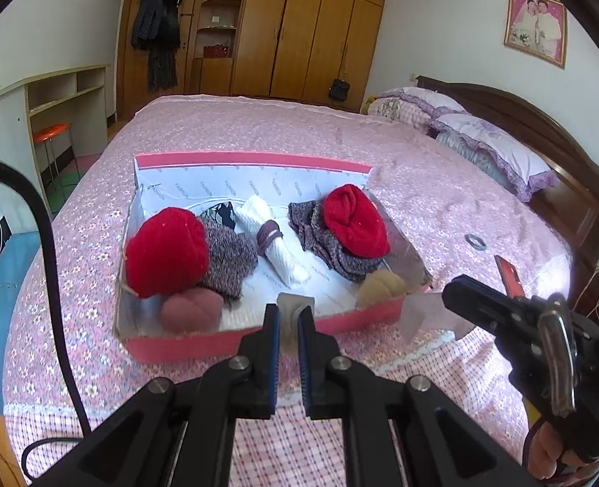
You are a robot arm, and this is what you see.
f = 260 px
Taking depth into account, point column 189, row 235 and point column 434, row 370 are 25.4 cm apart.
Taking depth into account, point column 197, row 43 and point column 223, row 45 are 33.4 cm apart.
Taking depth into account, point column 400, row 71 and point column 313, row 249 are 269.8 cm apart.
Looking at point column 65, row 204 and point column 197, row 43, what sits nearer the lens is point column 65, row 204.
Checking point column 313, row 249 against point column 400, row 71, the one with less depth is point column 313, row 249.
